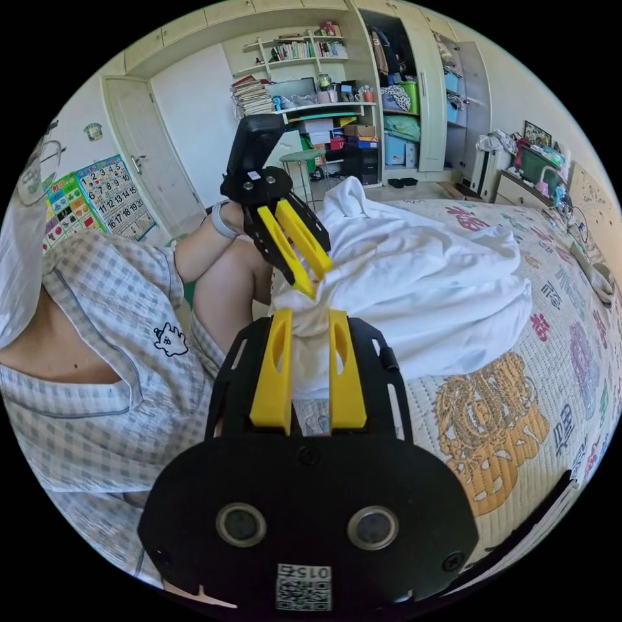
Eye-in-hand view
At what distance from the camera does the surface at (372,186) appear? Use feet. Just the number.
6.0
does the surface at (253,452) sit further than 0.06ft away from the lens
yes
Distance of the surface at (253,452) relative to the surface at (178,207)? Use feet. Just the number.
9.0
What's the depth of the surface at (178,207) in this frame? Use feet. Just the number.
5.6
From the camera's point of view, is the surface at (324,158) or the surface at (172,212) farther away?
surface at (324,158)
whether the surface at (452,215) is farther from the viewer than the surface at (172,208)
no
